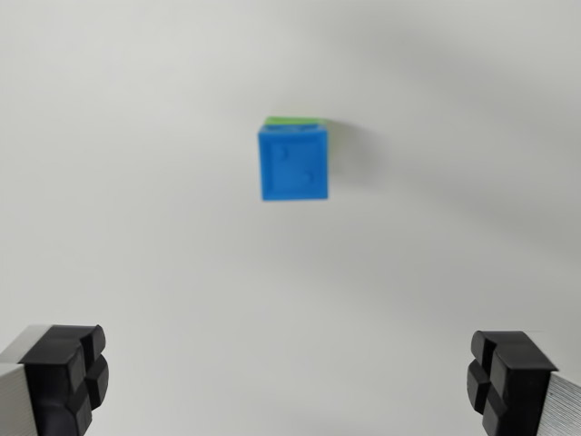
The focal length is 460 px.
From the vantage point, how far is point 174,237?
484mm

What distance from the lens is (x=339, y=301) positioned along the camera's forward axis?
0.503 meters

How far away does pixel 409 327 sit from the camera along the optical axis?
511 millimetres

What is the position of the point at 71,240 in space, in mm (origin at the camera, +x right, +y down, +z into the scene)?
(-237, 22, 485)

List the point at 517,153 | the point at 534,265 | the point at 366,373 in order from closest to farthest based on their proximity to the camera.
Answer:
the point at 517,153 → the point at 534,265 → the point at 366,373

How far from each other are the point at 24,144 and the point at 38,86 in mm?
59

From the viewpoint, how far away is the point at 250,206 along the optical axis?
474 mm

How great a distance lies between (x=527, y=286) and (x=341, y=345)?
210mm

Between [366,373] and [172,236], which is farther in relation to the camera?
[366,373]

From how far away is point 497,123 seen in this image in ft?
1.477

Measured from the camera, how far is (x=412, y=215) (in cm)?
47.6

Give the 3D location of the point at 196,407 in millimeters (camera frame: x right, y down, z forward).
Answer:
(-118, 220, 541)

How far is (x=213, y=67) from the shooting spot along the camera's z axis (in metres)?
0.438

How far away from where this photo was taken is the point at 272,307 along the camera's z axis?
50.5 centimetres

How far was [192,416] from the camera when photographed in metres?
0.544

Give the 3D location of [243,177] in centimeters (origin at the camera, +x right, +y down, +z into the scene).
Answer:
(-5.4, -4.3, 46.6)

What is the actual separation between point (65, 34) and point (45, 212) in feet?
0.577

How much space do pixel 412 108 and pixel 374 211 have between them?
0.108m

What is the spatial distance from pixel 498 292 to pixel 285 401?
27.0cm

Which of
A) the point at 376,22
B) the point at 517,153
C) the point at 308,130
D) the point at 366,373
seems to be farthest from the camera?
the point at 366,373

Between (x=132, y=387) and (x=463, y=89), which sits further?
(x=132, y=387)

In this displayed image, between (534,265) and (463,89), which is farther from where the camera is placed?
(534,265)

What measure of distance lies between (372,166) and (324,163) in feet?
0.391
